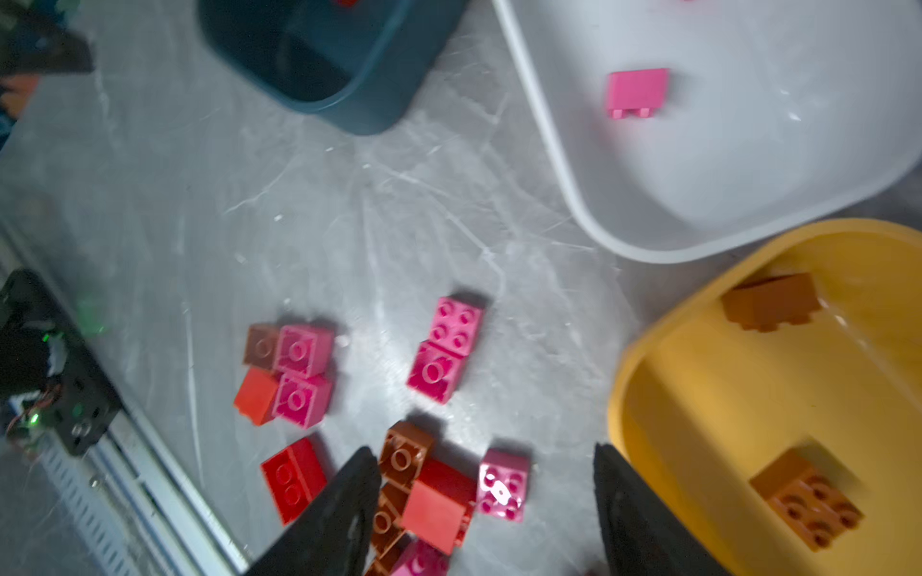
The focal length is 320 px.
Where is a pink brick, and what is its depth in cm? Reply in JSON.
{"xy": [504, 471], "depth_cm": 21.6}
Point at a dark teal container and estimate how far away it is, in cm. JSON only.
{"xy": [337, 61], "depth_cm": 28.0}
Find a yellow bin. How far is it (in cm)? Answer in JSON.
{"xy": [721, 394], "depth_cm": 20.3}
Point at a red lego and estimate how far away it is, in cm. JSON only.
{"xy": [293, 473], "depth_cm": 25.1}
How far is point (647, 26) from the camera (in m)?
0.22
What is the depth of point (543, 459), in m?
0.23
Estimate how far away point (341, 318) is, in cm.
27.1
